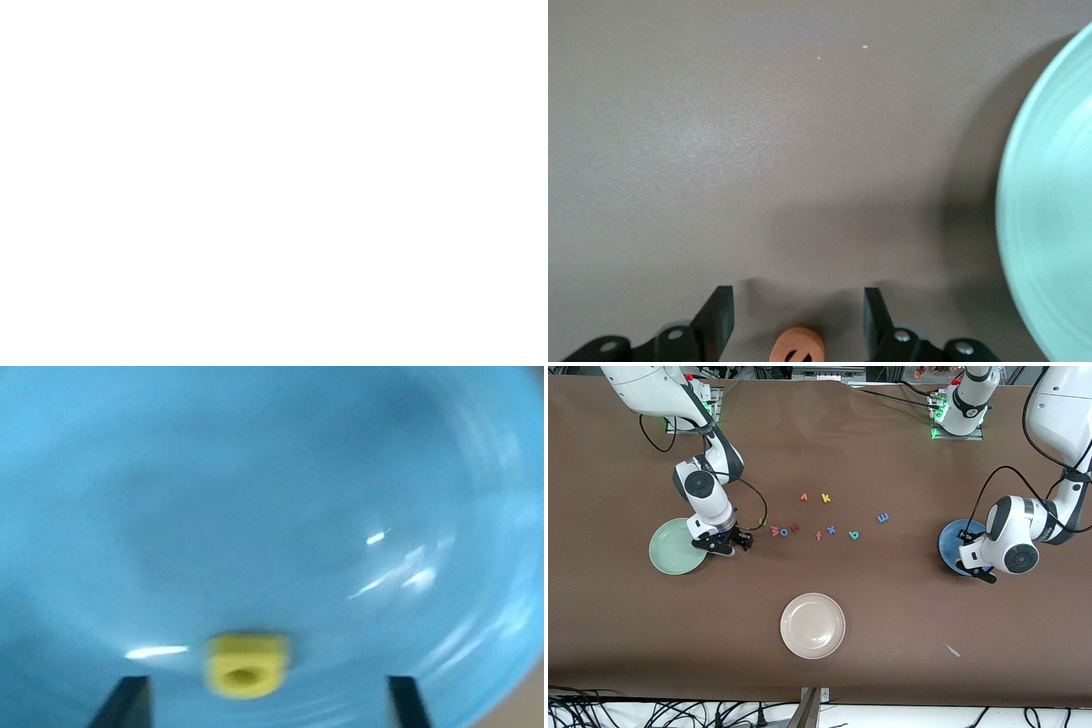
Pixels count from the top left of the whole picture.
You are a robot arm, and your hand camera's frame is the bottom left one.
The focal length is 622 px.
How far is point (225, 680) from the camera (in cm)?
20.6
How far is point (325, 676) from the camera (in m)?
0.214
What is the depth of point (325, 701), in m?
0.219
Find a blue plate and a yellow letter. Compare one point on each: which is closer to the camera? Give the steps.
Blue plate: pixel (32, 400), depth ~ 15.2 cm
Yellow letter: pixel (247, 664), depth ~ 20.1 cm
Compare the depths: 15.2 < 20.1
Answer: blue plate
